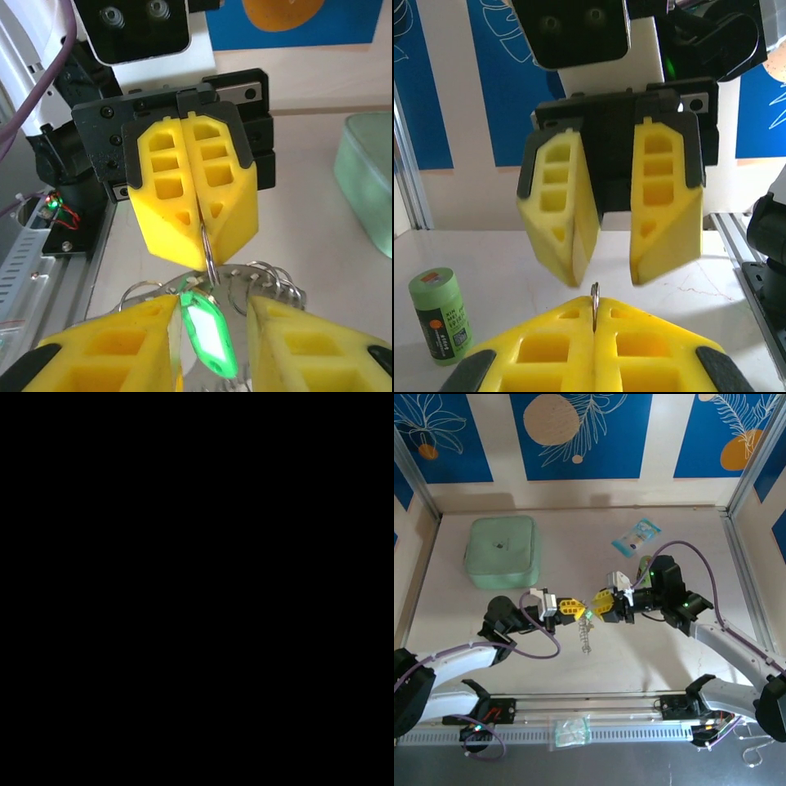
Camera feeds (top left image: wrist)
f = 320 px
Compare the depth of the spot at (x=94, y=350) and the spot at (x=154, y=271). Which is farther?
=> It would be the spot at (x=154, y=271).
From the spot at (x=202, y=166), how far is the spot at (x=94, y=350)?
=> Straight line: 76 millimetres.
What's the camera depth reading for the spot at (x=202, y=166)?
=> I'd say 125 millimetres.
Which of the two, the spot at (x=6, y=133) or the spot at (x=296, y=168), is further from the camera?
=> The spot at (x=296, y=168), it's more distant.
